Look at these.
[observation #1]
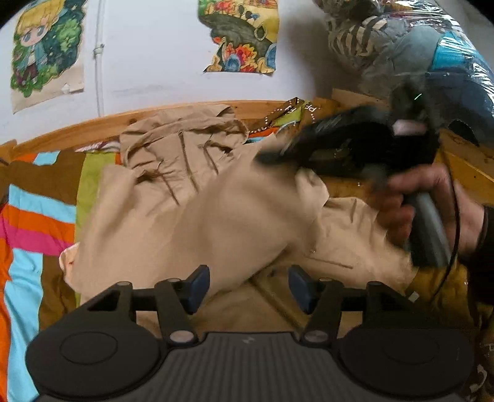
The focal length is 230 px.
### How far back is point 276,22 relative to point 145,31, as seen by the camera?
119mm

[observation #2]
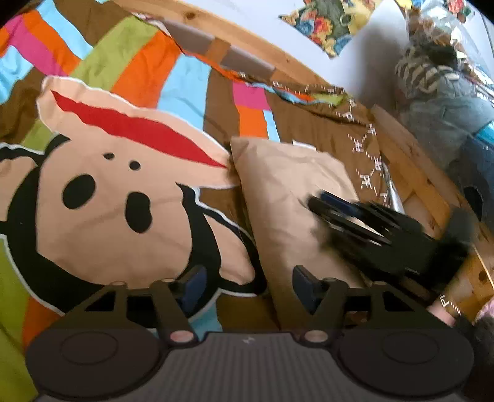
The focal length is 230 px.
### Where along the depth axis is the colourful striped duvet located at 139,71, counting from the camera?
326mm

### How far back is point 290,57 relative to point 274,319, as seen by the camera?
307mm

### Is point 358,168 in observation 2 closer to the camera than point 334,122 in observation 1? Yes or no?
no

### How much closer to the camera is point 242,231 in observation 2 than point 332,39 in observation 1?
237mm

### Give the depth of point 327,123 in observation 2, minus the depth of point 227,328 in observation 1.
269mm

